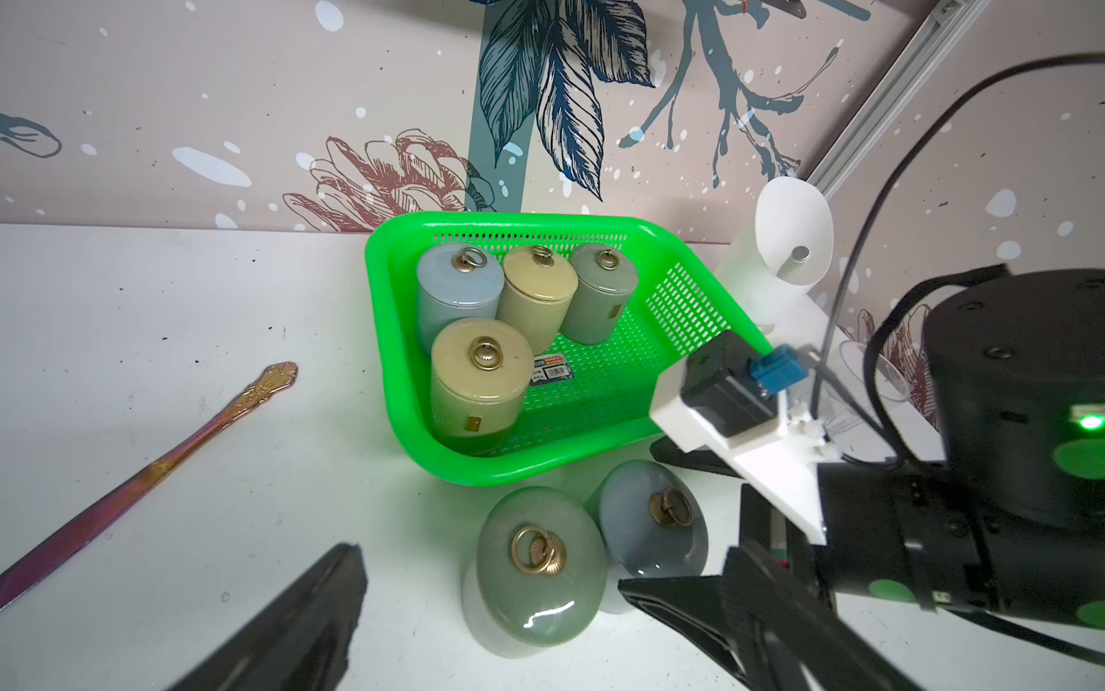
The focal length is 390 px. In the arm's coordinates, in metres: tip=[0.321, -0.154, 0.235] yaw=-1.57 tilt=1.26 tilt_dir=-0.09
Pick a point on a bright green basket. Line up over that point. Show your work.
Bright green basket: at (585, 416)
Spot straight below the gripper: (450, 674)
Offset right in the image ~ 0.103 m
Offset up in the image ~ 0.198 m
Image right, in the arm's axes = (cos(yaw), sin(yaw)) = (cos(-1.57), sin(-1.57)) = (0.001, -1.000)
Image up, in the arm's axes = (-sin(yaw), cos(yaw)) = (1.000, 0.001)
Move = offset right * image right + offset up * image up = 0.103 * (0.001, -1.000) + 0.198 * (1.000, 0.001) = (0.198, -0.103) m
New position = tip + move = (0.321, -0.154) + (0.198, -0.103) = (0.519, -0.257) m
Distance to move = sqrt(0.198**2 + (-0.103)**2) = 0.223 m
Already lined up (within 0.02 m)? 0.223 >= 0.02, so no
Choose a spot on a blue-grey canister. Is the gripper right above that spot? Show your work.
Blue-grey canister: at (458, 269)
Spot straight below the gripper: (450, 674)
Offset right in the image ~ -0.047 m, after correcting for the viewing angle (in raw pixels, the point is right of the landing spot)
Offset up in the image ~ 0.253 m
Image right, in the arm's axes = (cos(yaw), sin(yaw)) = (cos(-1.57), sin(-1.57)) = (0.001, -1.000)
Image up, in the arm's axes = (-sin(yaw), cos(yaw)) = (1.000, 0.001)
Move = offset right * image right + offset up * image up = -0.047 * (0.001, -1.000) + 0.253 * (1.000, 0.001) = (0.253, 0.047) m
New position = tip + move = (0.321, -0.154) + (0.253, 0.047) = (0.574, -0.107) m
Distance to move = sqrt(0.253**2 + 0.047**2) = 0.257 m
Lined up (within 0.02 m)? 0.257 >= 0.02, so no
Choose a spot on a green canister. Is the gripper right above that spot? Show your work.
Green canister: at (604, 267)
Spot straight below the gripper: (450, 674)
Offset right in the image ~ 0.098 m
Offset up in the image ~ 0.308 m
Image right, in the arm's axes = (cos(yaw), sin(yaw)) = (cos(-1.57), sin(-1.57)) = (0.001, -1.000)
Image up, in the arm's axes = (-sin(yaw), cos(yaw)) = (1.000, 0.001)
Move = offset right * image right + offset up * image up = 0.098 * (0.001, -1.000) + 0.308 * (1.000, 0.001) = (0.308, -0.098) m
New position = tip + move = (0.321, -0.154) + (0.308, -0.098) = (0.629, -0.252) m
Distance to move = sqrt(0.308**2 + (-0.098)**2) = 0.323 m
Lined up (within 0.02 m)? 0.323 >= 0.02, so no
